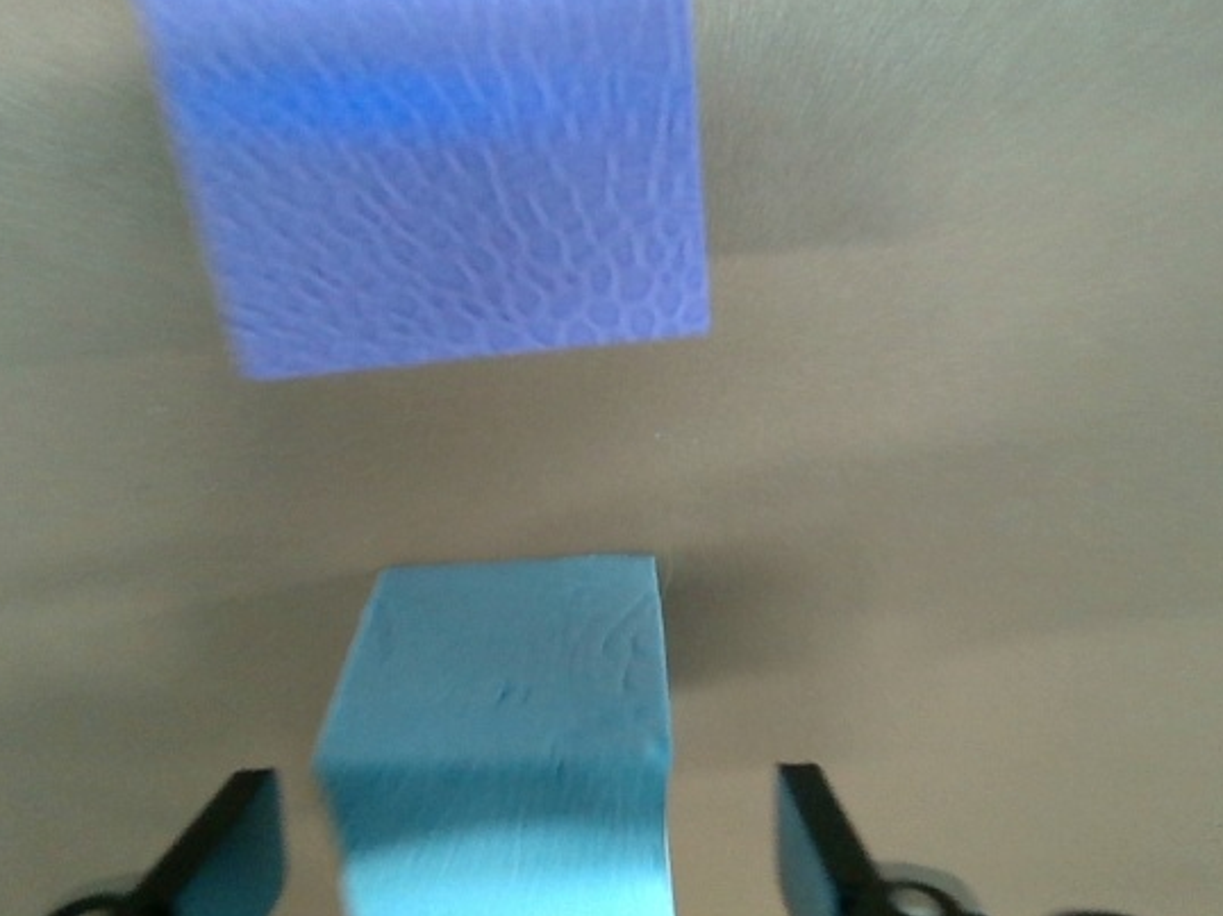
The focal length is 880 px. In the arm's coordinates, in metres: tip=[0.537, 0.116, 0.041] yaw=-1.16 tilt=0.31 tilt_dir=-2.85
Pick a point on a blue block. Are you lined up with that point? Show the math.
Blue block: at (503, 714)
Spot straight below the gripper: (529, 787)
Offset right in the picture ≈ -0.003 m
Offset up in the picture ≈ 0.025 m
Picture right, in the arm's axes = (cos(yaw), sin(yaw)) = (cos(-1.16), sin(-1.16)) = (0.399, -0.917)
Picture up, in the arm's axes = (-sin(yaw), cos(yaw)) = (0.917, 0.399)
Move = offset right × picture right + offset up × picture up = -0.003 × (0.399, -0.917) + 0.025 × (0.917, 0.399) = (0.022, 0.013) m
Goal = tip + move = (0.537, 0.116) + (0.022, 0.013) = (0.559, 0.129) m
Length of the move = √(0.022² + 0.013²) = 0.026 m
Lined up (within 0.02 m)? 0.026 ≥ 0.02, so no
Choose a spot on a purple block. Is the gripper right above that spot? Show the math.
Purple block: at (435, 135)
Spot straight below the gripper: (529, 787)
Offset right in the picture ≈ -0.005 m
Offset up in the picture ≈ 0.116 m
Picture right, in the arm's axes = (cos(yaw), sin(yaw)) = (cos(-1.16), sin(-1.16)) = (0.399, -0.917)
Picture up, in the arm's axes = (-sin(yaw), cos(yaw)) = (0.917, 0.399)
Move = offset right × picture right + offset up × picture up = -0.005 × (0.399, -0.917) + 0.116 × (0.917, 0.399) = (0.104, 0.051) m
Goal = tip + move = (0.537, 0.116) + (0.104, 0.051) = (0.641, 0.167) m
Length of the move = √(0.104² + 0.051²) = 0.116 m
Lined up (within 0.02 m)? 0.116 ≥ 0.02, so no
